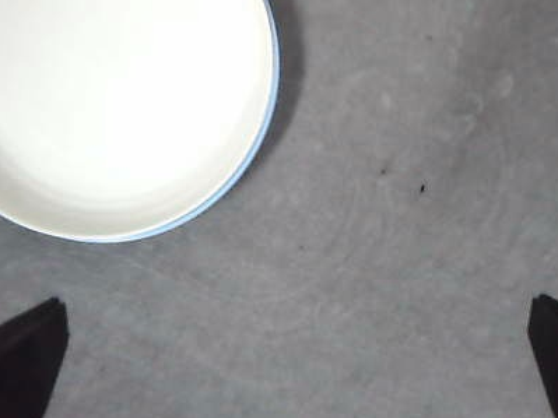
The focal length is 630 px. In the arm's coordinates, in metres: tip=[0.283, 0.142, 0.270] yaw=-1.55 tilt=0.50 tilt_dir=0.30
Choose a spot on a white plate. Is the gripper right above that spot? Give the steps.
White plate: at (87, 52)
Going straight down, the gripper lands at: (359, 263)
Error right in the picture ≈ -0.158 m
Error up in the picture ≈ 0.122 m
Picture right, in the arm's axes = (cos(yaw), sin(yaw)) = (cos(-1.55), sin(-1.55)) = (0.021, -1.000)
Picture up, in the arm's axes = (-sin(yaw), cos(yaw)) = (1.000, 0.021)
Move = error right × picture right + error up × picture up = -0.158 × (0.021, -1.000) + 0.122 × (1.000, 0.021) = (0.119, 0.161) m
New position = tip + move = (0.283, 0.142) + (0.119, 0.161) = (0.402, 0.303) m
Length of the move = √(0.119² + 0.161²) = 0.200 m
Lined up (within 0.02 m)? 0.200 ≥ 0.02, so no
